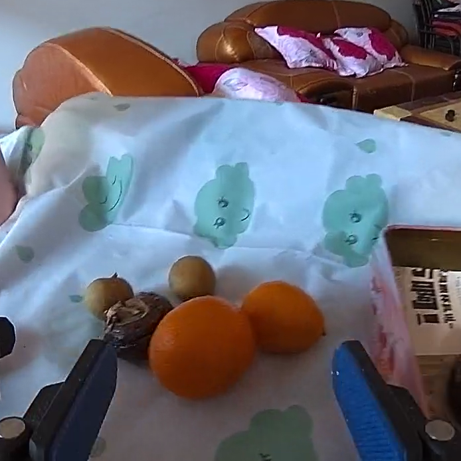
Q: How far into the scene is the orange at <200, 348>, counting from the camera?
a: 21 inches
b: 6 inches
c: 11 inches
d: 38 inches
A: b: 6 inches
Q: Does the orange at <200, 348> fit in 2 inches of space side to side?
a: No
b: Yes
A: b: Yes
